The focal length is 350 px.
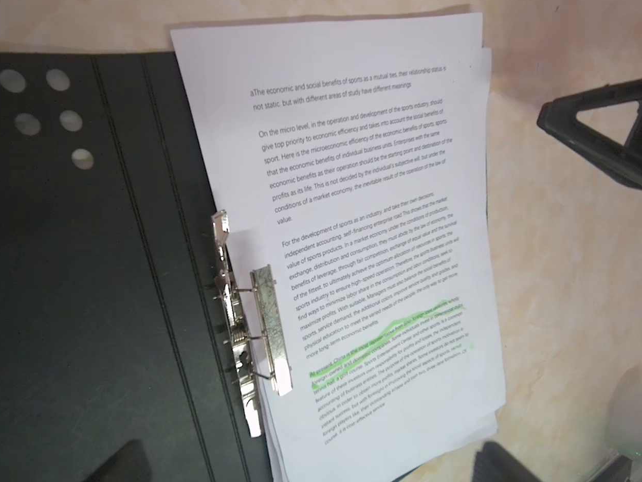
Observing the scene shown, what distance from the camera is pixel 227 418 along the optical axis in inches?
7.77

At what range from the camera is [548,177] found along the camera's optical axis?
33.5cm

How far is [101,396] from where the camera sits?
6.40 inches

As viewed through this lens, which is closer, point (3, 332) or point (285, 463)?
point (3, 332)

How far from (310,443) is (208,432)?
0.237 feet

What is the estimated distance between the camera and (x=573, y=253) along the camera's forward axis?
37.8cm

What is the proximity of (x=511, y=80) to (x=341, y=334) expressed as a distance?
0.235m

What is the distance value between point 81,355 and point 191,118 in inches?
4.66

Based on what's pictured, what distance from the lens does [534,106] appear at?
12.24 inches

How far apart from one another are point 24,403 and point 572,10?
469 millimetres

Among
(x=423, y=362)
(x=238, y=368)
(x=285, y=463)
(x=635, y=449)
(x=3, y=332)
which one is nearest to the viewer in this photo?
(x=3, y=332)

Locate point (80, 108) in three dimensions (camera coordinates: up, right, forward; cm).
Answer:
(5.3, -10.4, 14.9)

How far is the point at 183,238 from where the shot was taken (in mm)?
176

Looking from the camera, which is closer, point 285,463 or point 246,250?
point 246,250

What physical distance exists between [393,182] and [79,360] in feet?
0.667

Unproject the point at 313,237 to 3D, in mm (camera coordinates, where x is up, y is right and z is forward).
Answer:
(1, -5, 213)

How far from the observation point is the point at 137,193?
6.40 inches

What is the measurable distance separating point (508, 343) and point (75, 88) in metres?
0.378

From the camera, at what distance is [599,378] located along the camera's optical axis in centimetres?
45.3

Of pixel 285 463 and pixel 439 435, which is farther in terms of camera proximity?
pixel 439 435

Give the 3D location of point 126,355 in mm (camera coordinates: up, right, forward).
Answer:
(-54, -98, 166)

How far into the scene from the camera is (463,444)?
315mm

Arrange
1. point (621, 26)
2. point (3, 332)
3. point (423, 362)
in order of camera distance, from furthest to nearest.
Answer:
point (621, 26) → point (423, 362) → point (3, 332)
